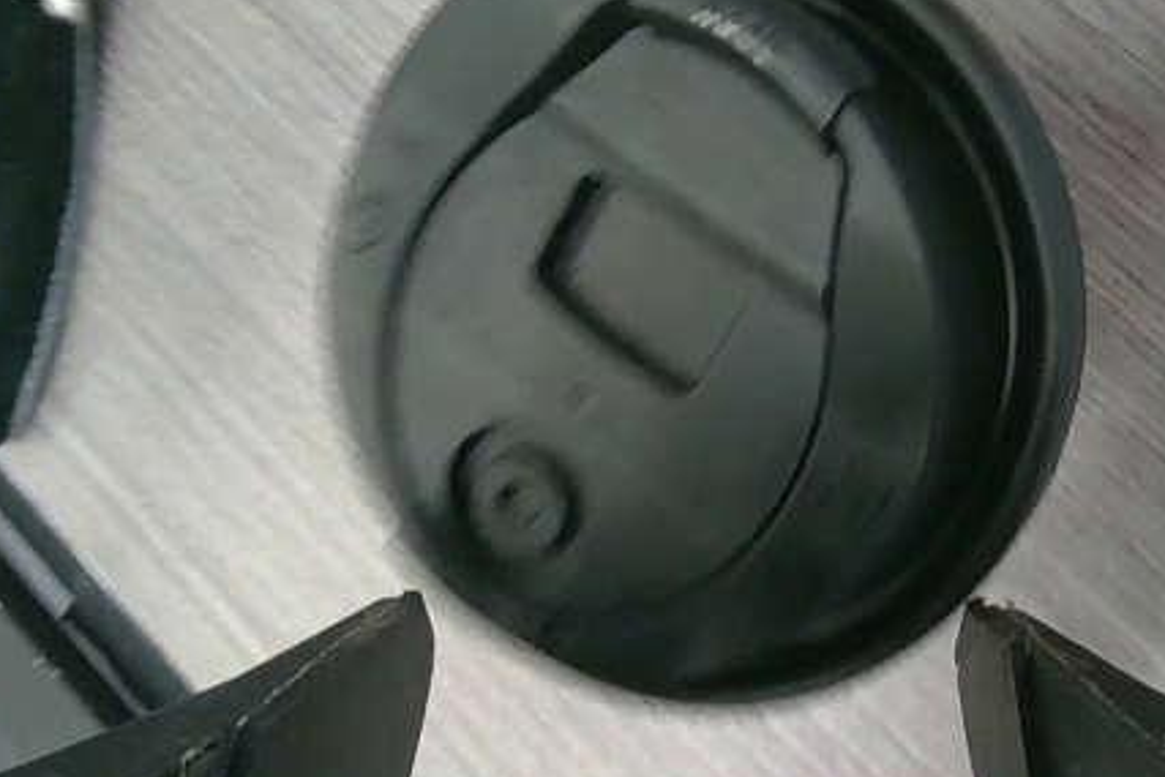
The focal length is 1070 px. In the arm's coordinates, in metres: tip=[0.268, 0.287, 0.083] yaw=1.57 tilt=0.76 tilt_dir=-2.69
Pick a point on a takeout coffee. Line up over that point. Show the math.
Takeout coffee: at (702, 290)
Spot straight below the gripper: (834, 531)
Error right in the picture ≈ 0.015 m (measured in the arm's xy plane; from this camera angle, the point appears left of the landing spot)
Error up in the picture ≈ 0.048 m
Picture right, in the arm's axes = (cos(yaw), sin(yaw)) = (cos(1.57), sin(1.57)) = (0.001, 1.000)
Picture up, in the arm's axes = (-sin(yaw), cos(yaw)) = (-1.000, 0.001)
Move = error right × picture right + error up × picture up = 0.015 × (0.001, 1.000) + 0.048 × (-1.000, 0.001) = (-0.048, 0.015) m
New position = tip + move = (0.268, 0.287) + (-0.048, 0.015) = (0.220, 0.302) m
Distance to move = √((-0.048)² + 0.015²) = 0.050 m
Already lined up (within 0.02 m)? 0.050 ≥ 0.02, so no
